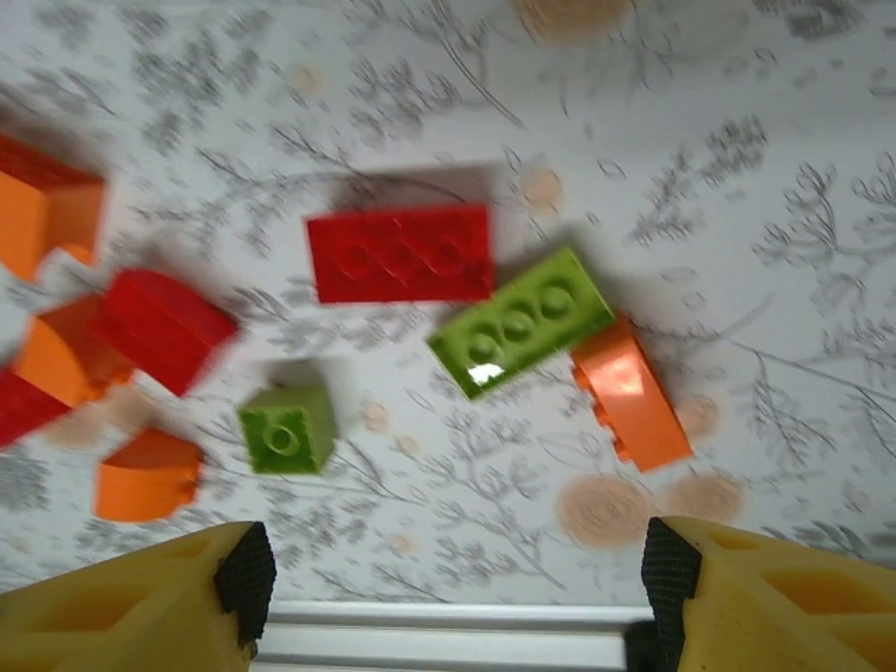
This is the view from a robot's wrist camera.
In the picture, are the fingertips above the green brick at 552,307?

No

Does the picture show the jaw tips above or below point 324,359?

Below

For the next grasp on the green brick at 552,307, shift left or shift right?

Right

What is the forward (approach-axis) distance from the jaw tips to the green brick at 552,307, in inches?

4.5 inches

